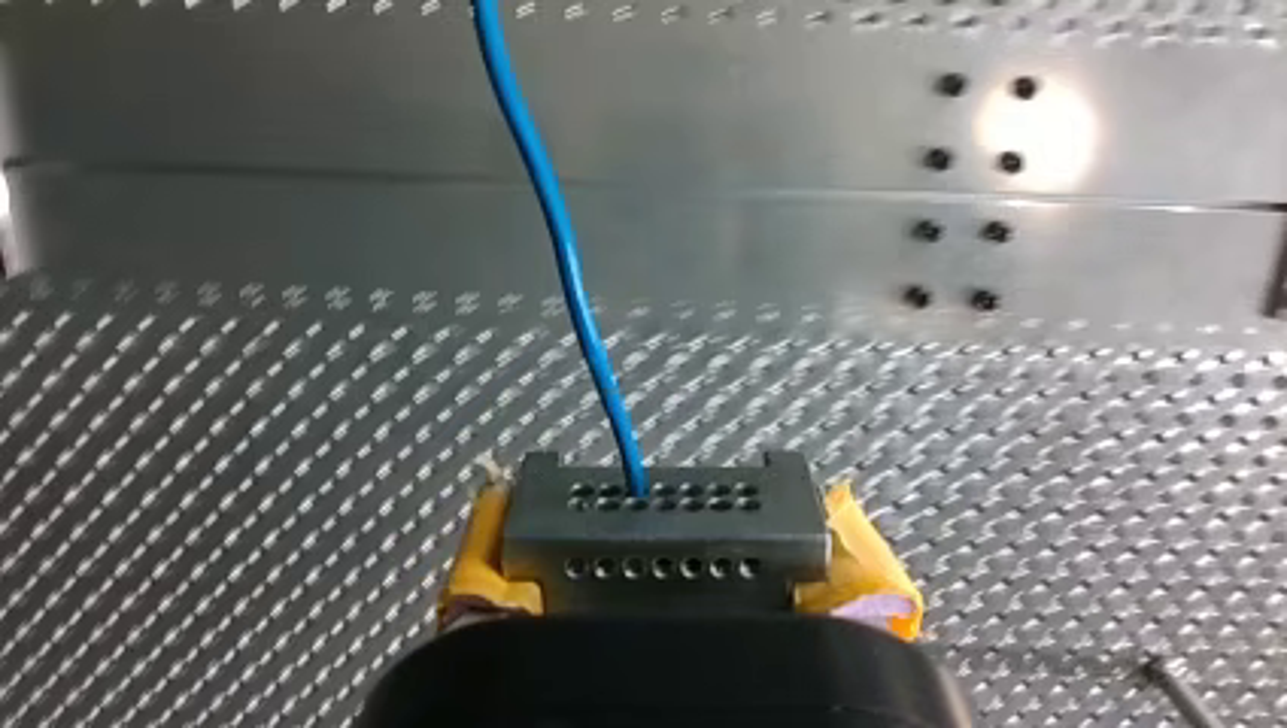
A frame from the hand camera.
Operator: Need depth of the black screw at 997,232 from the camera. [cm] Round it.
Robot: 40
